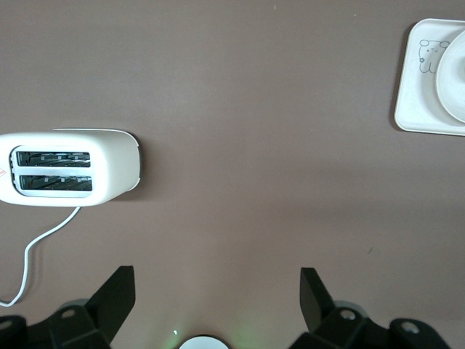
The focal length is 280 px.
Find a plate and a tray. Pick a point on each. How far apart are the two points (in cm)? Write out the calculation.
Plate: at (453, 80), depth ≈ 57.7 cm
Tray: at (414, 102), depth ≈ 58.7 cm
Gap in the image plane ≈ 8.5 cm
Depth gap = 58.7 − 57.7 = 1.0 cm
Total distance = √(gap in the image plane² + depth gap²) = √(8.5² + 1.0²) = 8.6 cm
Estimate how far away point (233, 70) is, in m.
0.589
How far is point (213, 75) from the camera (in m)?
0.592
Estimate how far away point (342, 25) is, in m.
0.568
